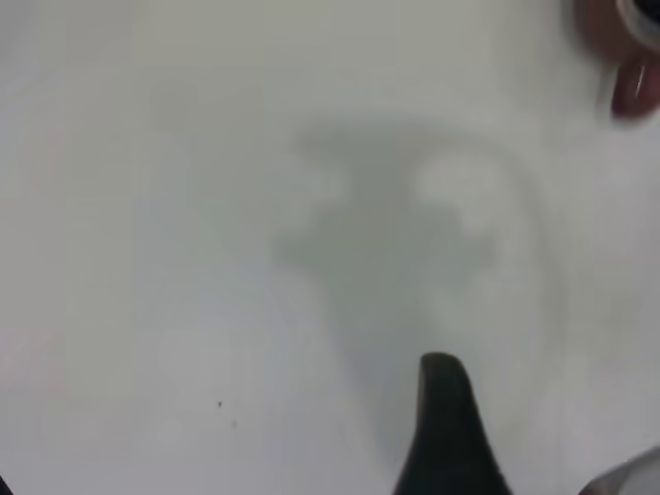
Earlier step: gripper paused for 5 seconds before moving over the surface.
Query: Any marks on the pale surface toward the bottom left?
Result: Yes, there are a couple of tiny dark specks on it.
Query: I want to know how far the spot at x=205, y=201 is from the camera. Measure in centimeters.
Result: Roughly 51.0 cm.
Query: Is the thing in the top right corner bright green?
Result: No, it's reddish-brown, with a pale rim and a dark area at the corner.
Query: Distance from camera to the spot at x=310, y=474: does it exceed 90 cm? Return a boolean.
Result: False
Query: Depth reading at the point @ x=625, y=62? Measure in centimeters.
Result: Roughly 40.3 cm.
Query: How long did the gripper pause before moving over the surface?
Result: It paused for 5 seconds.
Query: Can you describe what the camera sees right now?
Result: A blurry view of a pale, mostly bare surface with a soft grey shadow across it, a reddish-brown object cut off at the top right, a dark finger-like part at the bottom and part of a greyish object at the bottom right.
